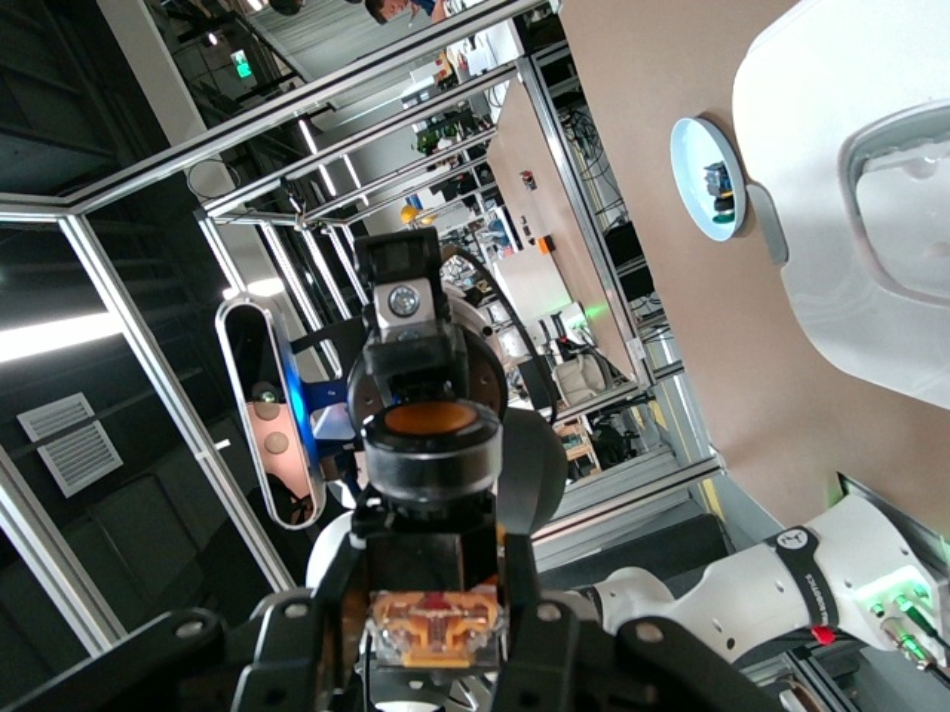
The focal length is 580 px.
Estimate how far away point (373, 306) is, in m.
0.210
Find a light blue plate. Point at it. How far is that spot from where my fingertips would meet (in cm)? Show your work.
Where the fingertips would meet: pixel (440, 567), depth ≈ 16.4 cm
Light blue plate: pixel (698, 144), depth ≈ 79.8 cm
Forward = object depth − fingertip depth = 79.8 − 16.4 = 63.4 cm
Right of the fingertips ≈ 31.8 cm
Down from the fingertips ≈ -35.9 cm
Total distance = √(forward² + right² + down²) = √(63.4² + 31.8² + (-35.9)²) = 79.5 cm
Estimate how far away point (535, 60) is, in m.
1.832
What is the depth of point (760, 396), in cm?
99.4
